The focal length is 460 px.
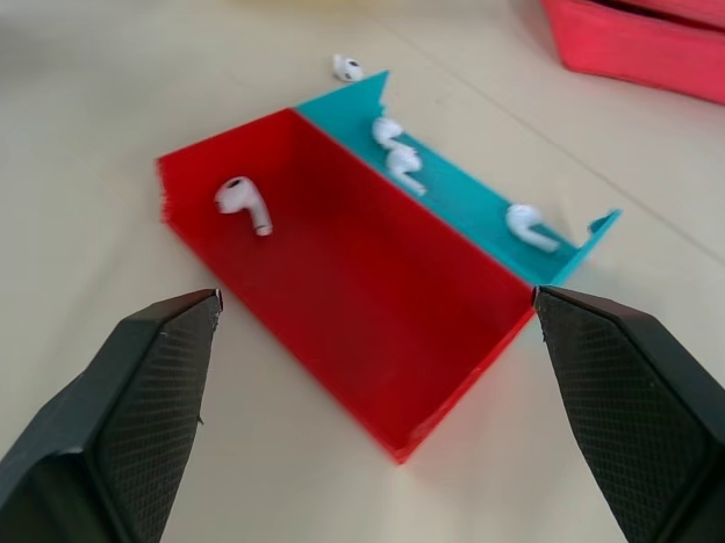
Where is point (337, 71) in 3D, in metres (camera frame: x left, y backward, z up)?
(0.019, -0.337, 0.148)

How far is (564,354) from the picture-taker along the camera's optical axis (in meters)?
0.091

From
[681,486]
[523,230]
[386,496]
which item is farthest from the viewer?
[523,230]

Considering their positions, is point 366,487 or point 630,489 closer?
point 630,489

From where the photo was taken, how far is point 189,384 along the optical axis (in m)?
0.081

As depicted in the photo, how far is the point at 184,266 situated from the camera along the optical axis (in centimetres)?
20.9

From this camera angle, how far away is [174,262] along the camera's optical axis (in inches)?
8.23

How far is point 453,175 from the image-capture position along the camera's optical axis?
0.288m

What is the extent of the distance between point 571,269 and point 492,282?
0.229 ft

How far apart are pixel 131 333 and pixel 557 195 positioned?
28.5cm

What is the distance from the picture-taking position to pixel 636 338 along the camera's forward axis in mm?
70

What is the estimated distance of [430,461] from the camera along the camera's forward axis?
0.568ft

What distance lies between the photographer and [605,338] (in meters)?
0.076

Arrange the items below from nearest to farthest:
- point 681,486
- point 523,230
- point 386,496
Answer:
point 681,486 → point 386,496 → point 523,230

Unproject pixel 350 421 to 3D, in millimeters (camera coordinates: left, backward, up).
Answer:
(5, -178, -59)

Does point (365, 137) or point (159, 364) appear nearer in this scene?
point (159, 364)

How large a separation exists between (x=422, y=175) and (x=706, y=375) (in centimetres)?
23.1

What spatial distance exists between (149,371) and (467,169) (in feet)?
0.868

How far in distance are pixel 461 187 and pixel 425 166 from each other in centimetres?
2.6

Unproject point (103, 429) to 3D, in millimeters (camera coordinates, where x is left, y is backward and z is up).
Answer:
(32, -56, -20)

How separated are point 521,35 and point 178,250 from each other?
0.404 metres

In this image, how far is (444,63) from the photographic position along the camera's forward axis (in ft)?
1.271

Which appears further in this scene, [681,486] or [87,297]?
[87,297]
